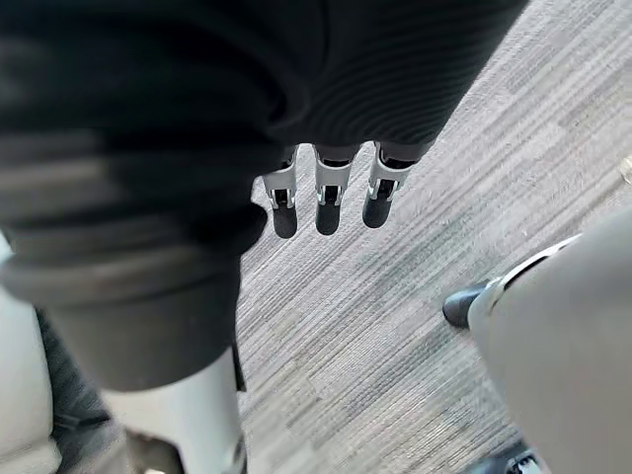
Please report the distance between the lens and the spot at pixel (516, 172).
51.8 cm
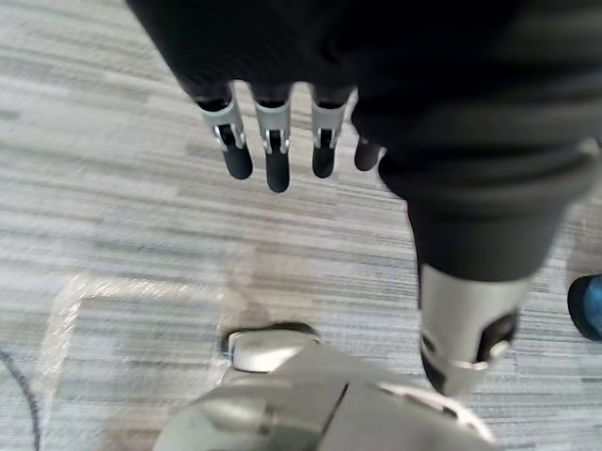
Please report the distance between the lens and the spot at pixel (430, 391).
14.5 cm
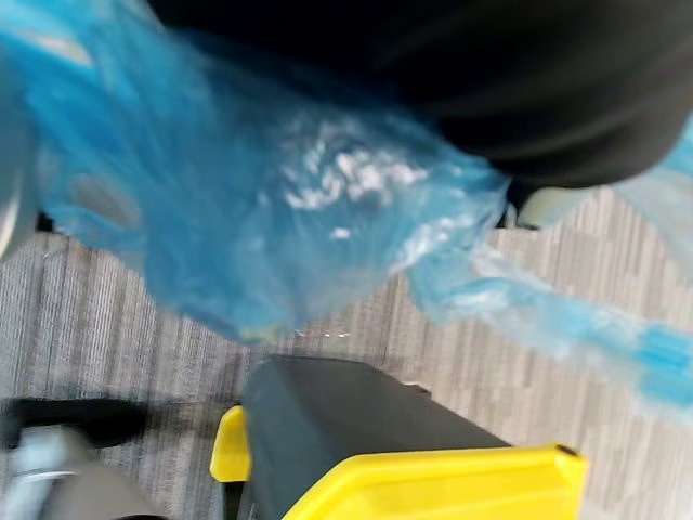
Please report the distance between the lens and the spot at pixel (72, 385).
48.5 cm
